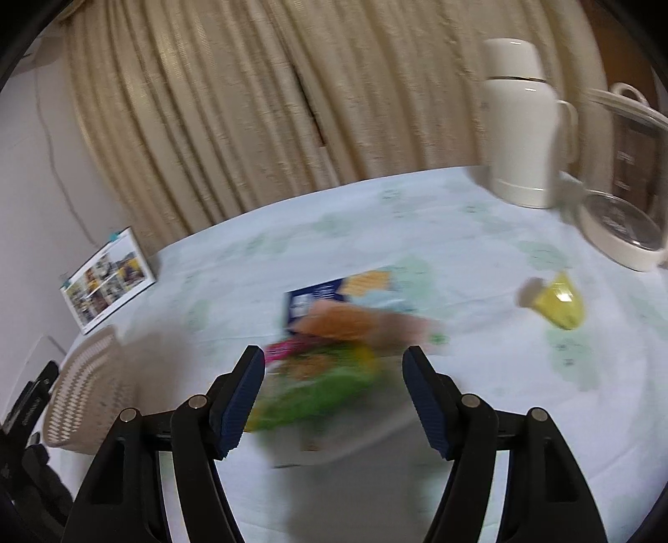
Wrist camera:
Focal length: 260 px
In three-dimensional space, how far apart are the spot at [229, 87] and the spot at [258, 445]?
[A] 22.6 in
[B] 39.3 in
[B]
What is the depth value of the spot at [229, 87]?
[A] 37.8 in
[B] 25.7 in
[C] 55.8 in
[B]
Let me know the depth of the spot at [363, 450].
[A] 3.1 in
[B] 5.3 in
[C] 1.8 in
[B]
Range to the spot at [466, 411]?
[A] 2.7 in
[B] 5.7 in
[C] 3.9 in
[A]
